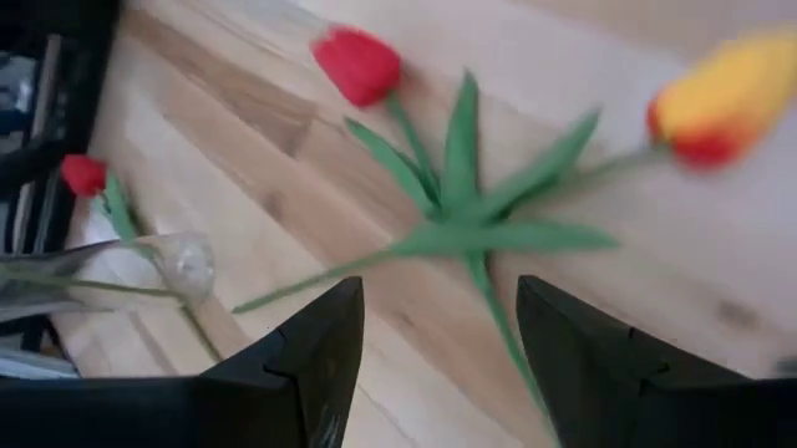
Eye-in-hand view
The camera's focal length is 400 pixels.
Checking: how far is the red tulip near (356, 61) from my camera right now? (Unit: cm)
19.7cm

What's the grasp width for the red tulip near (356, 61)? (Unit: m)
0.046m

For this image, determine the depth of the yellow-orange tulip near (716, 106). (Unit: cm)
12.6cm

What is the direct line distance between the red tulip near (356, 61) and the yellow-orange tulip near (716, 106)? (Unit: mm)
149mm

